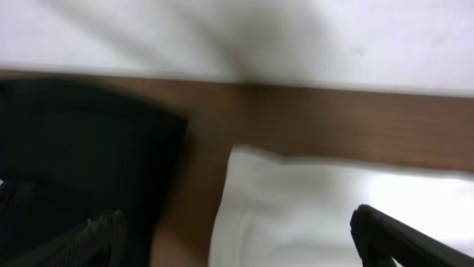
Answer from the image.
[INFO] the black garment at (91, 142) lateral position vs fingertips: Left: 105 millimeters.
[INFO] gripper advance needed to reach the black garment at (91, 142): 81 millimeters.
